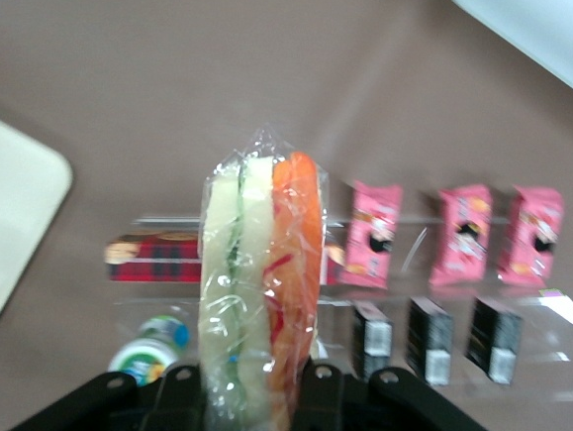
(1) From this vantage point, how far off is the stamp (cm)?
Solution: Stamp not visible
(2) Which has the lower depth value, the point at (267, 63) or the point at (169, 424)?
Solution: The point at (169, 424)
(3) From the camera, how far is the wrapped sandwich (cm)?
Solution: 13.1 centimeters
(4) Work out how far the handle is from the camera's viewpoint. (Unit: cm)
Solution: No handle in this image
